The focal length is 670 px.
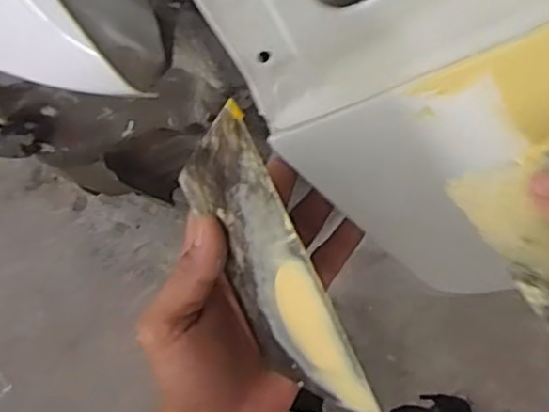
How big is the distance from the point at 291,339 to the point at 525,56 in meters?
0.178

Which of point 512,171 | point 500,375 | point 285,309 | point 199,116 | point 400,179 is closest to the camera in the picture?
point 512,171

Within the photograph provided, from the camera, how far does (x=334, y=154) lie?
1.123ft

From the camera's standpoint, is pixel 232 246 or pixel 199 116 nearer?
pixel 232 246

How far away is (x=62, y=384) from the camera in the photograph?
1.594 meters

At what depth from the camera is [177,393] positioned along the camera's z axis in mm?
333

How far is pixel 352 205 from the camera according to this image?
0.353m

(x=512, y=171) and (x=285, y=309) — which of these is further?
(x=285, y=309)

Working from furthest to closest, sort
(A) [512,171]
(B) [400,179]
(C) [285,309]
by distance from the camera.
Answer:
1. (B) [400,179]
2. (C) [285,309]
3. (A) [512,171]

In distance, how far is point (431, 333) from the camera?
4.795ft

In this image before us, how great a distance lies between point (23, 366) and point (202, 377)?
138.2 centimetres

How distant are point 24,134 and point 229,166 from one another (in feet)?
1.483

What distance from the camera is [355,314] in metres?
1.469

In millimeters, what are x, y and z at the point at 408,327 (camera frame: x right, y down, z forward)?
(296, 266, 1466)

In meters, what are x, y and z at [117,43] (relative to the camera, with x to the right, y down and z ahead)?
(-0.104, -0.108, 0.445)

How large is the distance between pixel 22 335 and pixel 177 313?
54.02 inches

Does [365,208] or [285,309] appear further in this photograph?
[365,208]

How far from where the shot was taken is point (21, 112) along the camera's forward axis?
0.668m

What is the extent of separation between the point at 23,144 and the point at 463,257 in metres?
0.496

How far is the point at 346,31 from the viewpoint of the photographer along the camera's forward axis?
328mm

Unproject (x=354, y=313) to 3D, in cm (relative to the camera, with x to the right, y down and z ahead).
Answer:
(17.8, 23.4, 146.9)

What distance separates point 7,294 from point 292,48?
1.408m

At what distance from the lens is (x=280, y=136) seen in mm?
341
